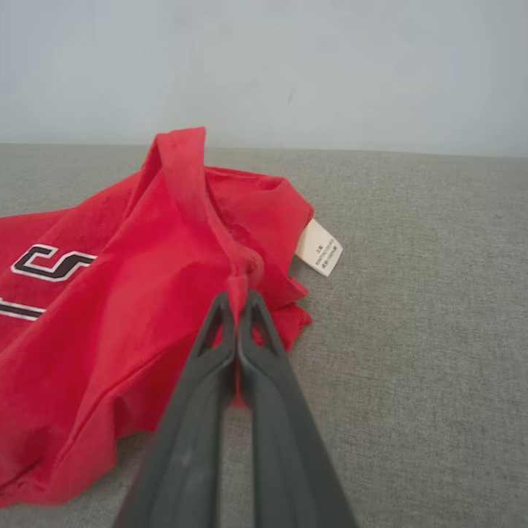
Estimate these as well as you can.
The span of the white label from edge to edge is 3.0 cm.
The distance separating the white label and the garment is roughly 13.9 cm.
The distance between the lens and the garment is 17.1 cm.
